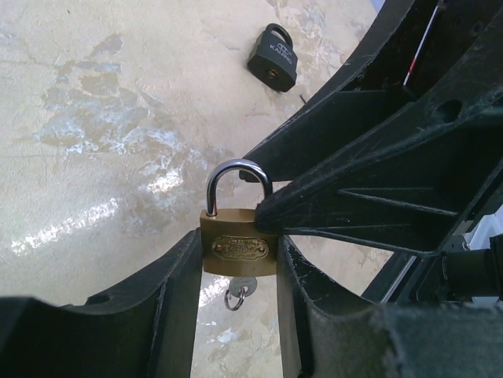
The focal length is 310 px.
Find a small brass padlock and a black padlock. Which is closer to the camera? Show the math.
Small brass padlock: pixel (236, 246), depth ~ 14.0 cm
Black padlock: pixel (273, 60), depth ~ 32.4 cm
Depths: 14.0 < 32.4
Closer to the camera: small brass padlock
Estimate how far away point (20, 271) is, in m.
0.181
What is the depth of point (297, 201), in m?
0.121
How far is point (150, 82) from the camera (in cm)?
26.6
